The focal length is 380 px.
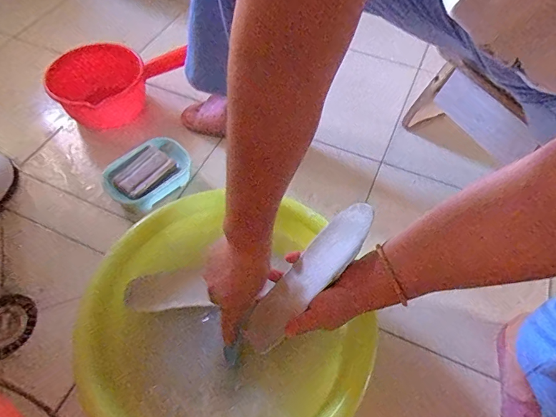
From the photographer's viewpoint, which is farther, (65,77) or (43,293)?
(65,77)

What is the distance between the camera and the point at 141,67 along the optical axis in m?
0.722

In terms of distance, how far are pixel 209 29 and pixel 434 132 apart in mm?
470

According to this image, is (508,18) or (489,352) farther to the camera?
(489,352)

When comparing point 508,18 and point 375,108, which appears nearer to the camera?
point 508,18

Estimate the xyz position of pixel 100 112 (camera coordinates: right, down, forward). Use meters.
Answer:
(-0.321, -0.173, 0.689)

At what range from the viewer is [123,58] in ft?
2.399

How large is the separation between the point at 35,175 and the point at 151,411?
476mm

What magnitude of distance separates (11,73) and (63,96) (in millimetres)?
395

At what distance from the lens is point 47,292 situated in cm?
57.7

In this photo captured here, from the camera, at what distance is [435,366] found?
531 millimetres

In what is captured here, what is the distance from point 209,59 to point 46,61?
633mm

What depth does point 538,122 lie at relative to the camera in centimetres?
44.6

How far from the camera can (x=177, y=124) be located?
77.5cm

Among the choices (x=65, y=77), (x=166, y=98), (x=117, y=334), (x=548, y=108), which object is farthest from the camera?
(x=166, y=98)

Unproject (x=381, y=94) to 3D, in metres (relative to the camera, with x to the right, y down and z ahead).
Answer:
(0.243, -0.267, 0.896)

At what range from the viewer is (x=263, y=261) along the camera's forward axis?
0.419 meters

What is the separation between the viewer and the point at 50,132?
0.749 meters

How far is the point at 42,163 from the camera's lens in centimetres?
70.2

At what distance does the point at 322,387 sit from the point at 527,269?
260 millimetres

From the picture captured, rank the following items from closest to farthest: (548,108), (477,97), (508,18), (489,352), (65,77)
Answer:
(508,18) → (548,108) → (489,352) → (477,97) → (65,77)

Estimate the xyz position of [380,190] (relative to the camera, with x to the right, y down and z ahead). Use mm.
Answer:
(181, -32, 675)

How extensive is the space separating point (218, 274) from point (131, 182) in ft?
0.960
